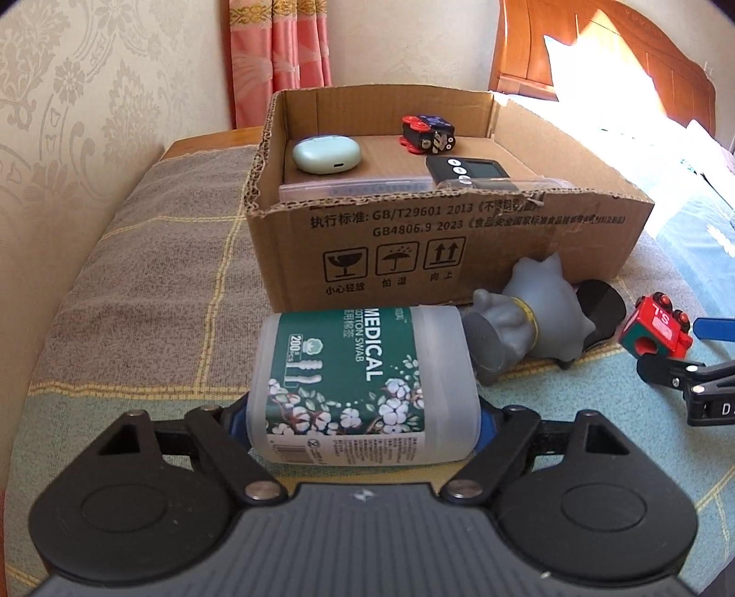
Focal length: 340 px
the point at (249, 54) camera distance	60.3 cm
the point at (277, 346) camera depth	12.3 cm
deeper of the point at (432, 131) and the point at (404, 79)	The point at (404, 79)
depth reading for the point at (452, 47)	107.8 cm
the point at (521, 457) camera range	7.2 cm
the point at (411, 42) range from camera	105.8 cm
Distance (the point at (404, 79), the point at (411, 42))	17.4 cm
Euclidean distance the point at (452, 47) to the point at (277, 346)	150.6 cm
